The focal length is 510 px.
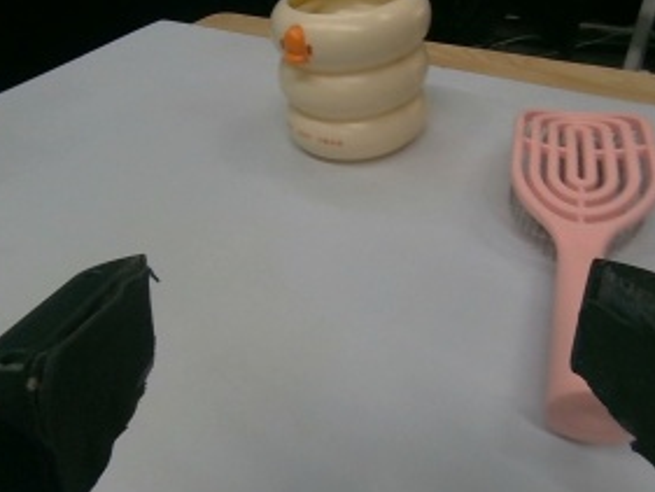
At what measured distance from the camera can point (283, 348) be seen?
0.243 meters

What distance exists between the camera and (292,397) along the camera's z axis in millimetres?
223

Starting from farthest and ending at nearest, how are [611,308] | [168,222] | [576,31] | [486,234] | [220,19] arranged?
[576,31] → [220,19] → [168,222] → [486,234] → [611,308]

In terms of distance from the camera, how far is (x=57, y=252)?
1.037 ft

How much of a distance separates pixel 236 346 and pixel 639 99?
384mm

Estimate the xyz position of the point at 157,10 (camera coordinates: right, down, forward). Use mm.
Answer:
(-265, -366, 783)

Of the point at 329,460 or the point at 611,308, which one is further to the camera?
the point at 329,460

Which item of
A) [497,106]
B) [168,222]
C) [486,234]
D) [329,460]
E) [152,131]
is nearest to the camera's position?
[329,460]

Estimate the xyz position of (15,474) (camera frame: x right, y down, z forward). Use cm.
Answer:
(-3.9, 2.9, 6.2)

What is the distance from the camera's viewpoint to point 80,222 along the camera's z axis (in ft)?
1.108

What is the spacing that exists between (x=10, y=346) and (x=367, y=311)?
0.204 m

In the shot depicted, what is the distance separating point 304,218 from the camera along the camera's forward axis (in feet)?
1.041

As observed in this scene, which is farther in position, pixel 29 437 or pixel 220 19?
pixel 220 19

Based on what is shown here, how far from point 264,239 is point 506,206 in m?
0.146

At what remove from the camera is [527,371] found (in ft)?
0.726

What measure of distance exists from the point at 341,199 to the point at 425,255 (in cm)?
7.3

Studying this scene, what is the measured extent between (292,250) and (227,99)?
0.221m

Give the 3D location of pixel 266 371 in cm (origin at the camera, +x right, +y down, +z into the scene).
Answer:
(-2.8, 5.9, 23.4)

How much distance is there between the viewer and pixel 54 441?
61 mm

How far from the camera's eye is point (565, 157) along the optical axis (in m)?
0.285

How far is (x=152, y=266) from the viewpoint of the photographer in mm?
297

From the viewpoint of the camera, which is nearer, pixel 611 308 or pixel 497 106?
pixel 611 308

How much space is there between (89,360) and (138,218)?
0.936 feet
